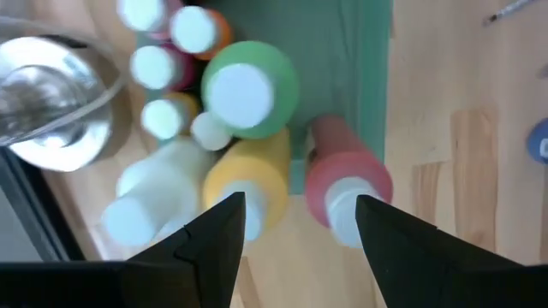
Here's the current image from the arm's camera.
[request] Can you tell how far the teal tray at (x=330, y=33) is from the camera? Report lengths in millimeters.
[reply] 256 mm.
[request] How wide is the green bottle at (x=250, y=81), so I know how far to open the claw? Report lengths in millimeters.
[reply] 49 mm.
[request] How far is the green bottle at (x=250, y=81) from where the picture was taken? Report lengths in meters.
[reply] 0.116 m.
